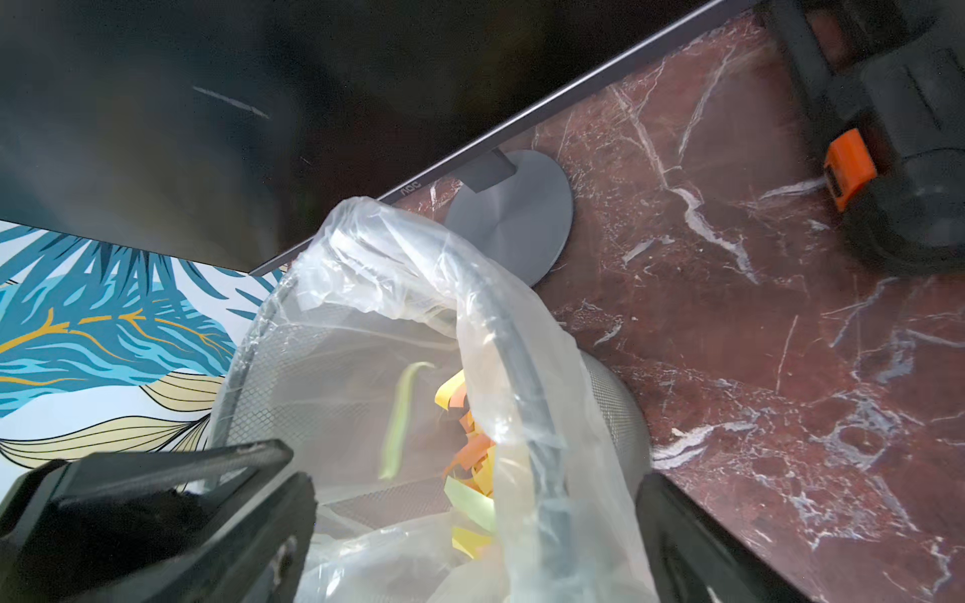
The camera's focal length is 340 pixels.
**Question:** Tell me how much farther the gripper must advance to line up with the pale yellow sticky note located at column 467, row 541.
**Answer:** about 80 millimetres

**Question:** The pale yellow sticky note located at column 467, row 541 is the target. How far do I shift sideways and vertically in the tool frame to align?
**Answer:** 6 millimetres left, 165 millimetres down

